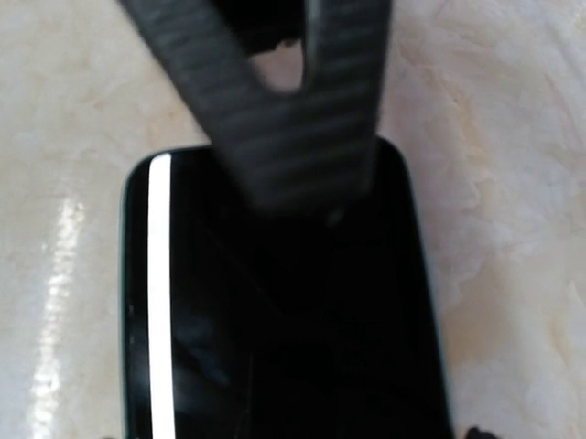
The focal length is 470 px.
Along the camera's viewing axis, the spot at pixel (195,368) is 10 cm out.
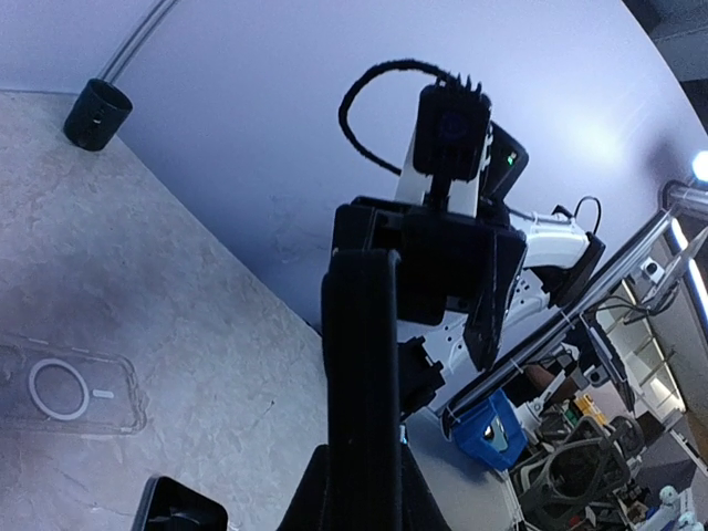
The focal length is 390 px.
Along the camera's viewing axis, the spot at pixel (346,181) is 69 cm out.
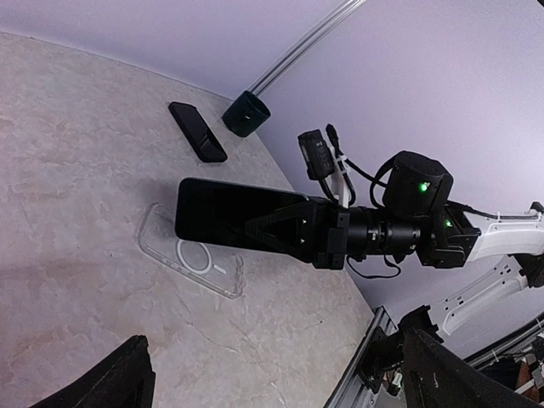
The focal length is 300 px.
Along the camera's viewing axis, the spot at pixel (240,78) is 82 cm out.
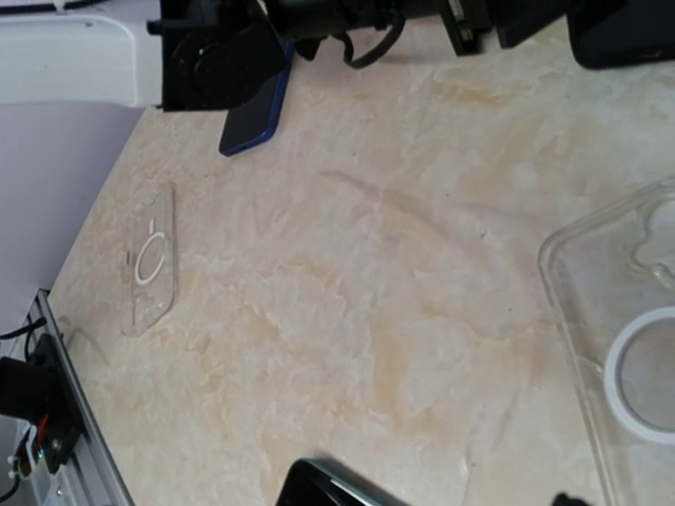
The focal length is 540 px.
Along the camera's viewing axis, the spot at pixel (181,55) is 29 cm out.
